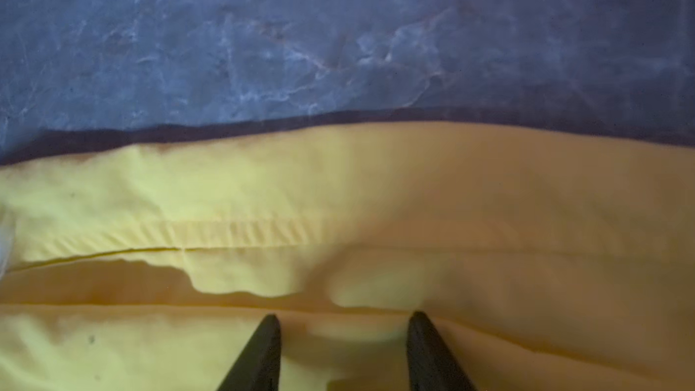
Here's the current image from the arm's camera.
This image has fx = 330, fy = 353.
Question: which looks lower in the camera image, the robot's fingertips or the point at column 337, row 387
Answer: The point at column 337, row 387

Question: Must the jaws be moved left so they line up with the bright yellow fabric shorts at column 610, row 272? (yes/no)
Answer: No

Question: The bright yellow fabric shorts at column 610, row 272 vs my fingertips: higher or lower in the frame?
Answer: Higher

